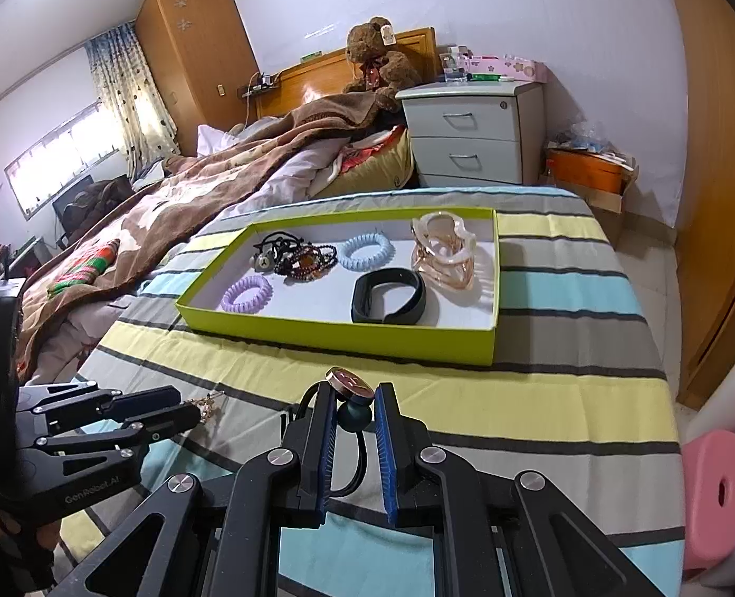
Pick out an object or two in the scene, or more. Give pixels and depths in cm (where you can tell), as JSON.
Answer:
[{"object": "green tray", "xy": [334, 336], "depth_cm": 21.4}, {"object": "hair tie", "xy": [355, 415]}]

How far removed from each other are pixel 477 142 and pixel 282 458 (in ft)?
3.371

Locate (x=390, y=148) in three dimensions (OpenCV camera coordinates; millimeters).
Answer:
(83, -511, 1026)

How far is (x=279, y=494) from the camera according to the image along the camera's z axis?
0.065 meters

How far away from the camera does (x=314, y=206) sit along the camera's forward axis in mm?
448

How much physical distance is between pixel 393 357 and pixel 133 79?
119.82 inches

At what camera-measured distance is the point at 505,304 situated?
22.7 centimetres

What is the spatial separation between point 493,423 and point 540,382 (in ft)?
0.133

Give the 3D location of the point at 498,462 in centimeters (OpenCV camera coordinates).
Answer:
(6.9, 8.4, 14.3)

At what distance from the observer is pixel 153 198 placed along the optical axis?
1.287 metres

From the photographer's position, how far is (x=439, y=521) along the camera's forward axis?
0.062 metres

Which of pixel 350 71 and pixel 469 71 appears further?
pixel 350 71

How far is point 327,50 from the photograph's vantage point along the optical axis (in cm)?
145.9

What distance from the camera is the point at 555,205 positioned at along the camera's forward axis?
318mm

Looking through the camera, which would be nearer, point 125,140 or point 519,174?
point 519,174

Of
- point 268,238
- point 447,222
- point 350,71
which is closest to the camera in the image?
point 447,222

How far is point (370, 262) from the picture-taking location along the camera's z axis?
0.952 ft

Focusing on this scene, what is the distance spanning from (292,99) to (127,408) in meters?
2.111
